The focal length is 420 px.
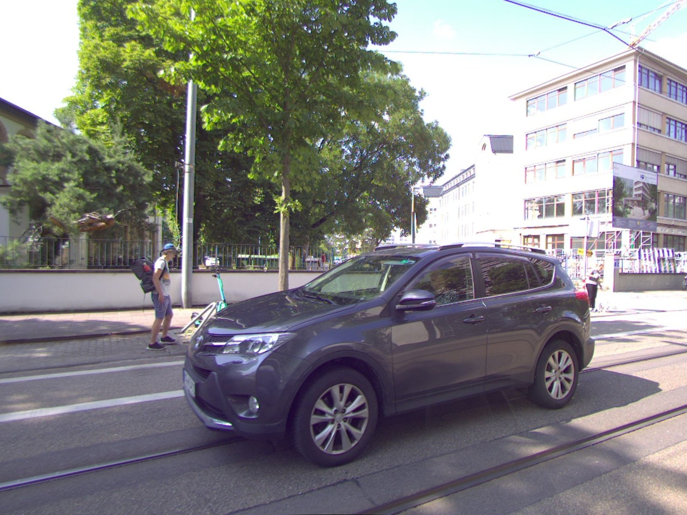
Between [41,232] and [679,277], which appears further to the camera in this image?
[679,277]

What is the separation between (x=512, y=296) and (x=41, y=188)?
594 inches

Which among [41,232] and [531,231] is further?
[531,231]

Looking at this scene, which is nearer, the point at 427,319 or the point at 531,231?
the point at 427,319

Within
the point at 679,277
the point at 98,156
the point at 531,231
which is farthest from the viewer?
the point at 531,231

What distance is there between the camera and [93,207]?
13.8m

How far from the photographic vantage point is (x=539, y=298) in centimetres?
431

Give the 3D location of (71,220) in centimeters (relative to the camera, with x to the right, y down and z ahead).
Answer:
(-794, -104, 1227)

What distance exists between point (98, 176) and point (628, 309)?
1903 cm

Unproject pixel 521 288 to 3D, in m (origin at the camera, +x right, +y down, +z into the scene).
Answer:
(1.81, 0.30, 4.32)

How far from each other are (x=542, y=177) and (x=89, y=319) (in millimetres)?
49363

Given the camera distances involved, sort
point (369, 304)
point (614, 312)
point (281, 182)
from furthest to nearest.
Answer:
point (614, 312), point (281, 182), point (369, 304)

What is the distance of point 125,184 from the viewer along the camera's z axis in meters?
16.1

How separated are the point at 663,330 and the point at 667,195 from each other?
4632 cm

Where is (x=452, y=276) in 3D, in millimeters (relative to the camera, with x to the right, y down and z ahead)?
(1116, 188, 4338)

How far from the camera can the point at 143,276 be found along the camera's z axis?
699cm

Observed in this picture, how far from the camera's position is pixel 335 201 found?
71.8 ft

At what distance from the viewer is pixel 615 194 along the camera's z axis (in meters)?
23.9

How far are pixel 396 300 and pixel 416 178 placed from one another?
18918 mm

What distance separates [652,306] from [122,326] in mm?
16970

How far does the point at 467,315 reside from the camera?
3.73 metres

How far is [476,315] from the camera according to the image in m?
3.85

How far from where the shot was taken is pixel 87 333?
26.2ft
